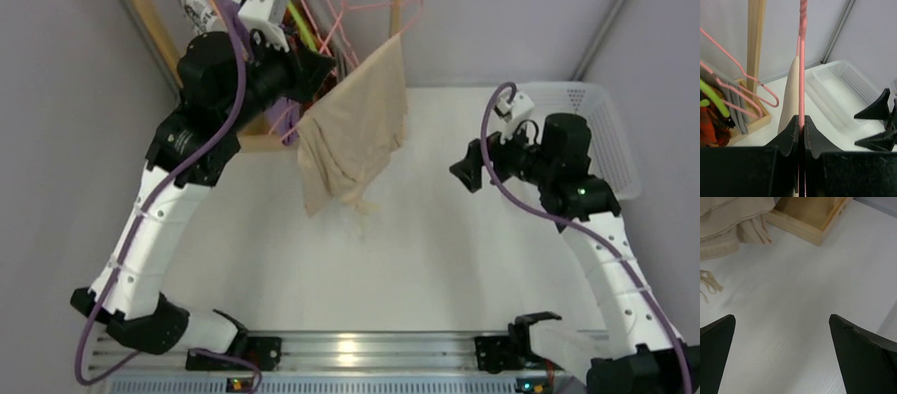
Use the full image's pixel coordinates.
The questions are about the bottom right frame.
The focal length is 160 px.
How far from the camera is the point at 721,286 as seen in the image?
439 millimetres

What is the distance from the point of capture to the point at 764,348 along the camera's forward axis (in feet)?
1.266

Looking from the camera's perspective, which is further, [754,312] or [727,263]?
[727,263]

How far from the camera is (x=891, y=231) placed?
470mm

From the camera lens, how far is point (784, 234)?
485mm

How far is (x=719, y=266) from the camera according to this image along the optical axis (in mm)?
463

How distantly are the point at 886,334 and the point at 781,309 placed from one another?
0.253m

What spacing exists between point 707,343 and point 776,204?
1.748 ft

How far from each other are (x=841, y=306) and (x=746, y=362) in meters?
0.269

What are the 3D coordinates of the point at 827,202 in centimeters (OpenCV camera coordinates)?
(8.9, -28.3, 50.3)

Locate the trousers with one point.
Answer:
[703,221]

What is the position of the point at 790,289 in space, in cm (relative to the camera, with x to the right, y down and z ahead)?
(-2.2, -1.6, 43.0)

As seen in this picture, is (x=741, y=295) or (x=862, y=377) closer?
(x=862, y=377)

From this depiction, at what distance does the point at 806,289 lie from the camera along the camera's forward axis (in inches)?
16.86

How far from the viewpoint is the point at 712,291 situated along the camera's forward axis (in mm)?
440

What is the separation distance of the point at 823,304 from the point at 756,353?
0.663 ft

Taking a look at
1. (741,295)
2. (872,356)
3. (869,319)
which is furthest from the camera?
(741,295)

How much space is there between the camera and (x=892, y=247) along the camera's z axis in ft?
1.492
